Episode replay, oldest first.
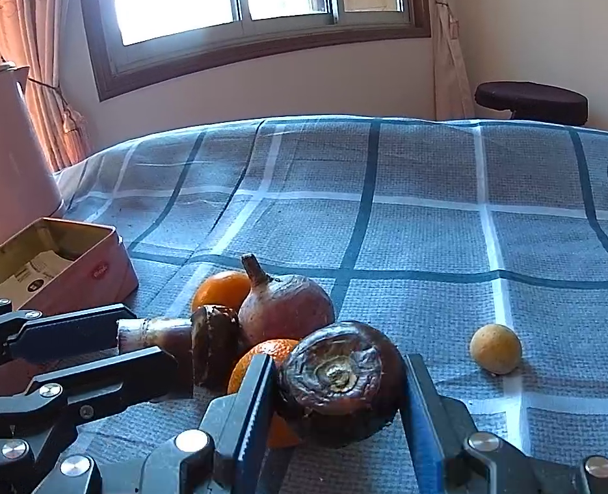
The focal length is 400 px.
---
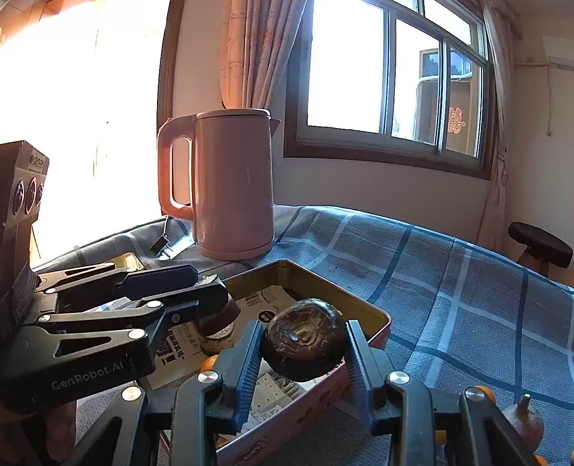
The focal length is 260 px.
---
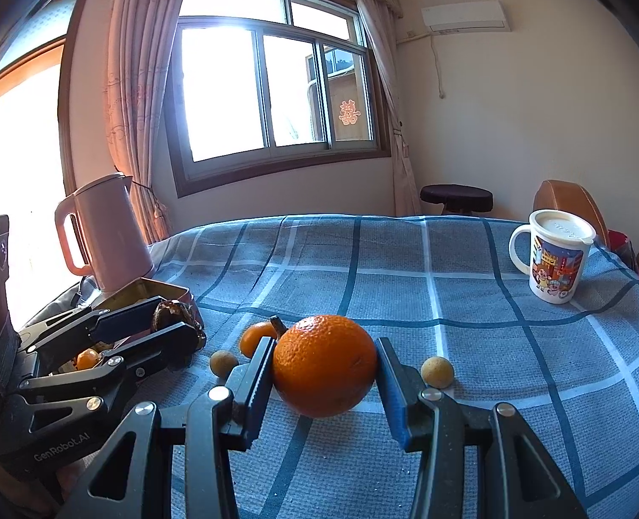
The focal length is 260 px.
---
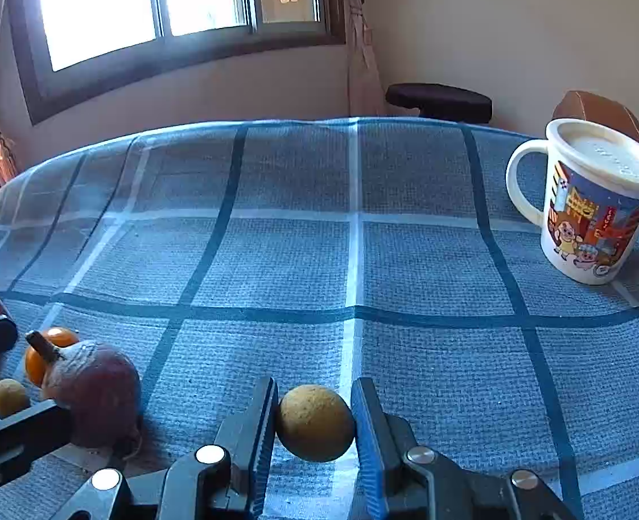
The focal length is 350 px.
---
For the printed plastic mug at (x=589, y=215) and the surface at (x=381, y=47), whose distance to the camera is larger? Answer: the surface at (x=381, y=47)
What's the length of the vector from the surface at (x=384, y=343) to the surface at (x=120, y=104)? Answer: approx. 51.6 inches
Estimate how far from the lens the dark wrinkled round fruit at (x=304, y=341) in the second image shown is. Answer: approx. 3.9 inches
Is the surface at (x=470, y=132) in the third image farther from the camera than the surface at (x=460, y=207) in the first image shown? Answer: yep
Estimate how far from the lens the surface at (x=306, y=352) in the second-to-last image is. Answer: approx. 3.7 inches
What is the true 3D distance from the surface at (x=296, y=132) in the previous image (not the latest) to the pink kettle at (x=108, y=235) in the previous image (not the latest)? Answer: approx. 59.1 inches
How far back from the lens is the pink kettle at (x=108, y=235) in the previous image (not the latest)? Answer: approx. 14.5 inches
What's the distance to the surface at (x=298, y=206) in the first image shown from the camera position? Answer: approx. 14.1 inches
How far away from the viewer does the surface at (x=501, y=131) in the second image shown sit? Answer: approx. 58.7 inches
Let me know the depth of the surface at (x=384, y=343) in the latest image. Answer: approx. 6.7 inches
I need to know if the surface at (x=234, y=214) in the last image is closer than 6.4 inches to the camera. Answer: nope
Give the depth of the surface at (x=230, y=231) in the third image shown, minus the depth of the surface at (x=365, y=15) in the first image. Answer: -50.7 inches
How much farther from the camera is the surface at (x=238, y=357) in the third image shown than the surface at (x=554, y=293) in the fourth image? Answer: 1.3 inches
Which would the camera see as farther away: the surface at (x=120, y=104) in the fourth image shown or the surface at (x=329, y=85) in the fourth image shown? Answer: the surface at (x=329, y=85) in the fourth image shown
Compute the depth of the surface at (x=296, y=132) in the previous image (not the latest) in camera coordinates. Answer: approx. 63.4 inches
